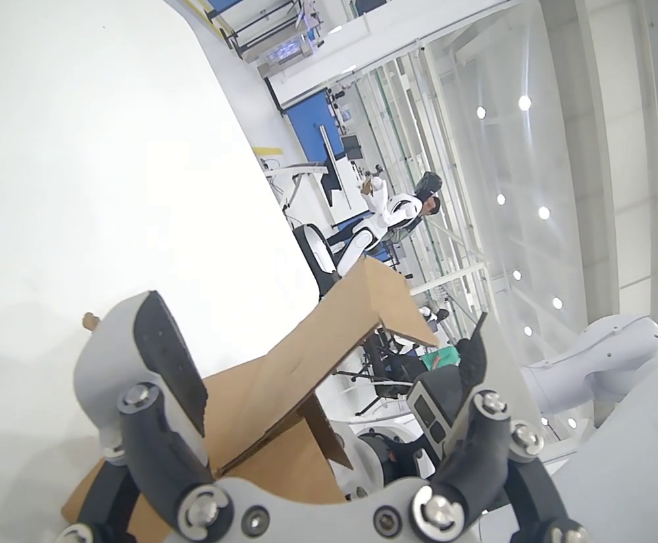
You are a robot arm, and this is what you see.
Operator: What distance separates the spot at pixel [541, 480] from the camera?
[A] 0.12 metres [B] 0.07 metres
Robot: B
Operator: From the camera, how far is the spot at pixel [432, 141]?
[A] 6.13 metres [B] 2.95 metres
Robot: A
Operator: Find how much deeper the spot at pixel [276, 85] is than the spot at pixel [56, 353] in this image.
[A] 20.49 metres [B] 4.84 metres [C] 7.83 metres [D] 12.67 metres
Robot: B
